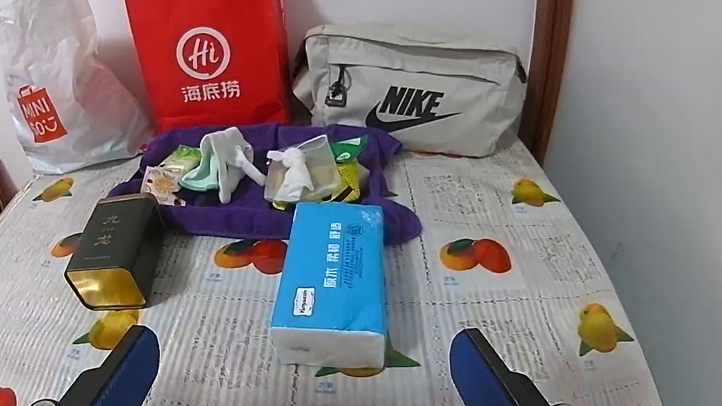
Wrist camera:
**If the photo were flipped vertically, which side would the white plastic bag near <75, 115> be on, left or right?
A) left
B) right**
A

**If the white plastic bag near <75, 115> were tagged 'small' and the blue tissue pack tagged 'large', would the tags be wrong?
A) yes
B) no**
A

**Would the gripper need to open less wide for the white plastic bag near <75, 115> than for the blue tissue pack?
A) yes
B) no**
B

